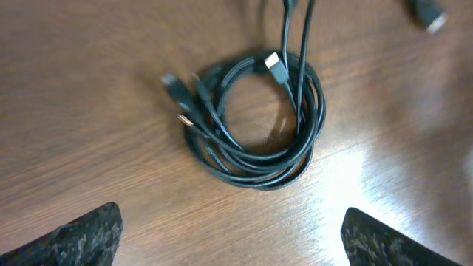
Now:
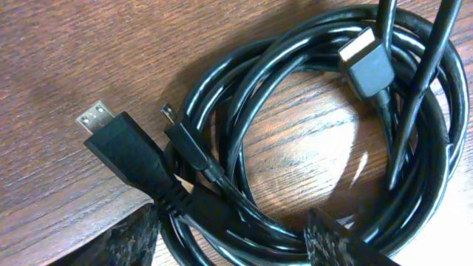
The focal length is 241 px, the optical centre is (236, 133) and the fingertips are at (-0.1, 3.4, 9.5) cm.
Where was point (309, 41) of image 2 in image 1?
[254, 60]
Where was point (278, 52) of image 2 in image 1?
[241, 63]
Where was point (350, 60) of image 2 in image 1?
[270, 67]
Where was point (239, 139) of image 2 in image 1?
[224, 97]
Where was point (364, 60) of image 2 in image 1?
[276, 67]
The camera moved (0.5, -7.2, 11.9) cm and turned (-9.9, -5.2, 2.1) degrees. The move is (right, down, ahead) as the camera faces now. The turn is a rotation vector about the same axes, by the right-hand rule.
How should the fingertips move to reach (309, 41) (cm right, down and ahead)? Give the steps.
Match in image 1: (254, 60)
Lens distortion: small
Without the rotation = (254, 60) rotated by (9.9, 5.2, -2.1) degrees = (275, 9)
Disparity in x = 275 - 309 = -34 px
Pixels from centre = 275 - 236 = 39 px
Depth = (focal length · move right - pixels from centre · move ahead) / disparity = (241 · 0.5 - 39 · 11.9) / (-34) = (120.5 - 464.1) / (-34) = -343.6 / (-34) = 10.1 cm
Right of the camera = (x - centre x) · depth / focal length = (309 - 236) · 10.1 / 241 = 3.1 cm
Down from the camera = (y - centre y) · depth / focal length = (41 - 133) · 10.1 / 241 = -3.9 cm
From the fingertips = (right, down, depth) - fingertips = (3.1, -3.9, 10.1) - (-0.1, 3.4, 9.5) = (3.2, -7.3, 0.6) cm
Between the fingers? no
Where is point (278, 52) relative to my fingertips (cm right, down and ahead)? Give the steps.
Match in image 1: (241, 63)
Lens distortion: small
Without the rotation = (241, 63) rotated by (9.9, 5.2, -2.1) degrees = (261, 14)
Disparity in y = 14 - 52 = -38 px
Pixels from centre = 14 - 133 = -119 px
Depth = (focal length · move down - pixels from centre · move ahead) / disparity = (241 · (-7.2) - (-119) · 11.9) / (-38) = (-1735.2 - (-1416.1)) / (-38) = -319.1 / (-38) = 8.4 cm
Right of the camera = (x - centre x) · depth / focal length = (278 - 236) · 8.4 / 241 = 1.5 cm
Down from the camera = (y - centre y) · depth / focal length = (52 - 133) · 8.4 / 241 = -2.8 cm
From the fingertips = (right, down, depth) - fingertips = (1.5, -2.8, 8.4) - (-0.1, 3.4, 9.5) = (1.6, -6.2, -1.1) cm
Between the fingers? no
